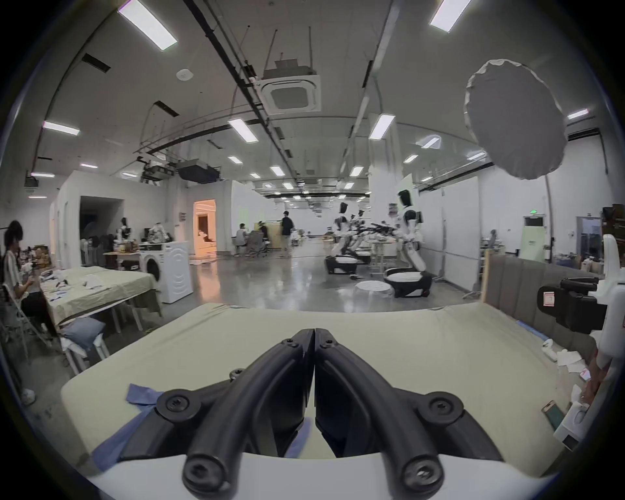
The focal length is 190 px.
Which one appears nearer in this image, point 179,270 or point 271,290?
point 179,270

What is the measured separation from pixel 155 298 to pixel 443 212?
4.541 meters

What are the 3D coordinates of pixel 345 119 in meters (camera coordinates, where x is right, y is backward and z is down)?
(1.226, -5.686, -4.870)

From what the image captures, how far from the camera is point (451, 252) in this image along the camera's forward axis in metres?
2.736

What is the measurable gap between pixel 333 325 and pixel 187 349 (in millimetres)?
709

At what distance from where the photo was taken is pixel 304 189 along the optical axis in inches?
328.67

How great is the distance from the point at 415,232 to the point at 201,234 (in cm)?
795.9

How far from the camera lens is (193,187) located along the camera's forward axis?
6.666m

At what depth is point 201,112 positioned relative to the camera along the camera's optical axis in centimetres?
393.4

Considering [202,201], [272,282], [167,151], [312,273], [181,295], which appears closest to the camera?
[181,295]

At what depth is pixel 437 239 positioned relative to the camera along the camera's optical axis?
3.213 metres

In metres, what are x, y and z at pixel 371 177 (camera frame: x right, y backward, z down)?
(2.019, -5.844, -2.519)

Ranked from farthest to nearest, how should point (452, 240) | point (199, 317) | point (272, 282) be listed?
point (272, 282) → point (452, 240) → point (199, 317)

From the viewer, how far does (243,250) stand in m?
6.870

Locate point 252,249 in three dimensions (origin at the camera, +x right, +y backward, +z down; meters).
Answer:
(-2.238, -6.673, -0.049)

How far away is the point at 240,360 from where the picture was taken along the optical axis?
1.923 feet

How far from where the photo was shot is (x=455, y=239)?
2.595 m

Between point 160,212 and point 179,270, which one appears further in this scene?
point 160,212

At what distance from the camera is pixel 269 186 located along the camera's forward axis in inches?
321.80

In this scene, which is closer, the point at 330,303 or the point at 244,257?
the point at 330,303

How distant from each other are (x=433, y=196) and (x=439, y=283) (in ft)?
5.848

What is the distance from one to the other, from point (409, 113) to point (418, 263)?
18.860ft

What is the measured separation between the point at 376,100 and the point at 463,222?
15.588 ft
